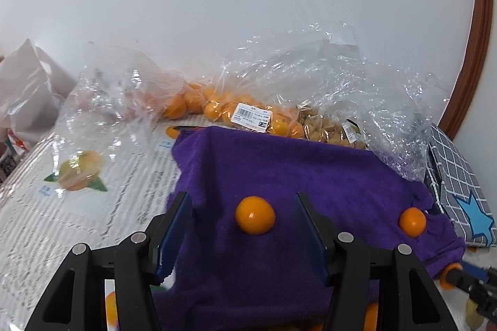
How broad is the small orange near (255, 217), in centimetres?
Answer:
3.6 centimeters
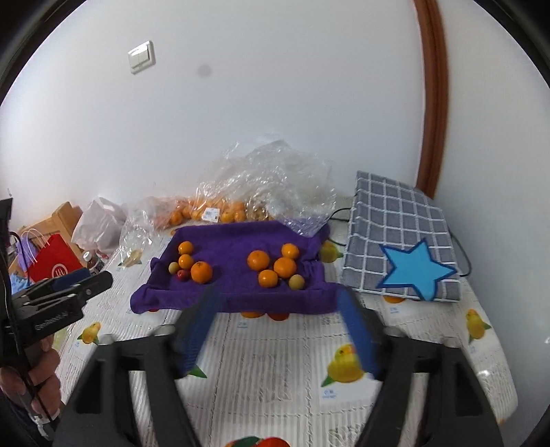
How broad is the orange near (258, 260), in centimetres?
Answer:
4.2 centimeters
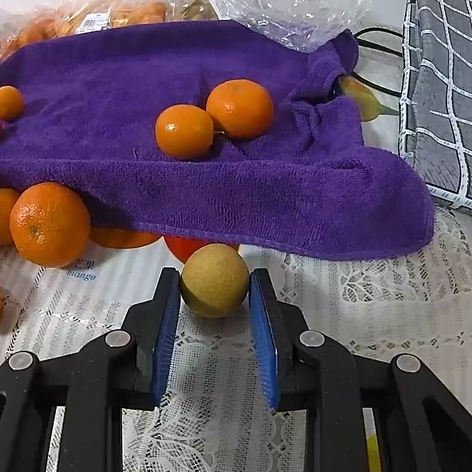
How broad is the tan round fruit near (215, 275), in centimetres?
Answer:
2.6 centimeters
